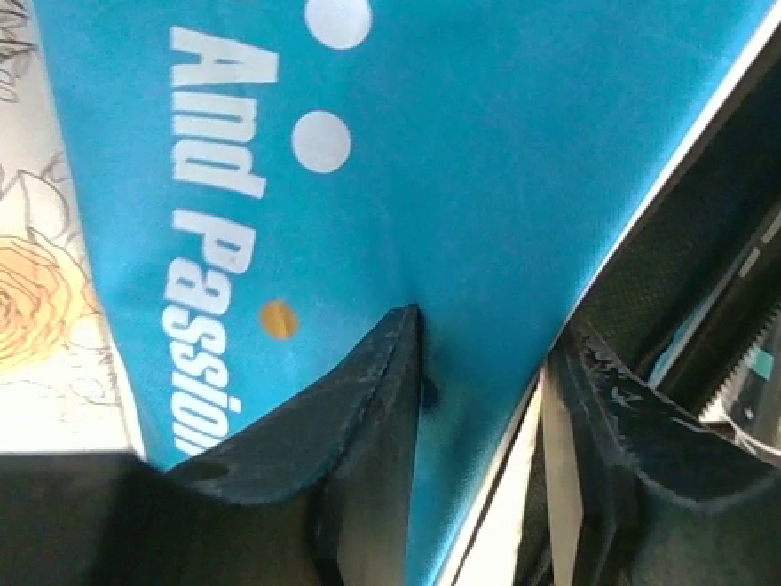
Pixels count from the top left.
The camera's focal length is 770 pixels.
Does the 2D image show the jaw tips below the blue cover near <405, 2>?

yes

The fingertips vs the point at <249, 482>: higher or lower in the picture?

higher

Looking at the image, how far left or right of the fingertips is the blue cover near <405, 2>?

1.4 centimeters to the left

